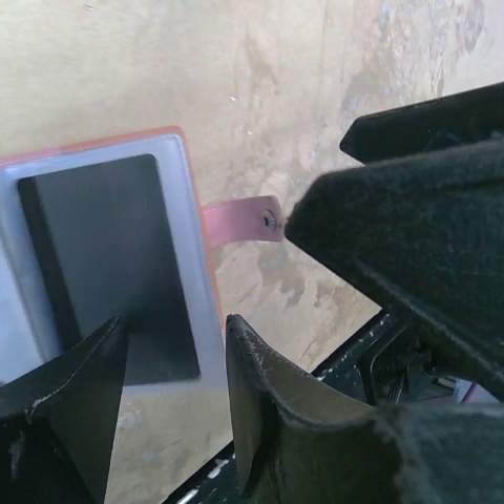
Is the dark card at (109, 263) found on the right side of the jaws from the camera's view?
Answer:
No
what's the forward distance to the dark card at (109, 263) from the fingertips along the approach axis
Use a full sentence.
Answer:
The dark card at (109, 263) lies ahead of the gripper tips, along the gripper axis, by 0.026 m.
